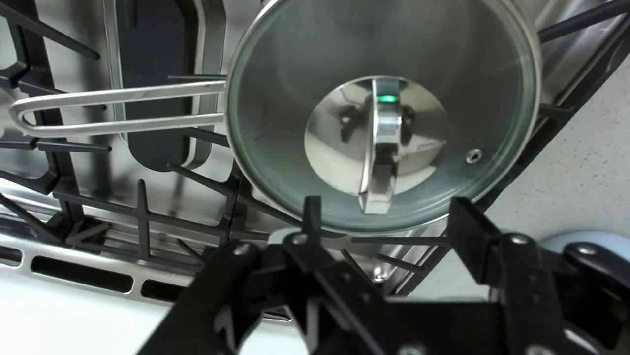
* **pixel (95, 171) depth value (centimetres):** 45
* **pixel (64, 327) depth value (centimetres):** 49
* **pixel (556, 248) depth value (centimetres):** 47
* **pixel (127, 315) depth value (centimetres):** 51
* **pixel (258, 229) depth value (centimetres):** 48
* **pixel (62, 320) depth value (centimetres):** 49
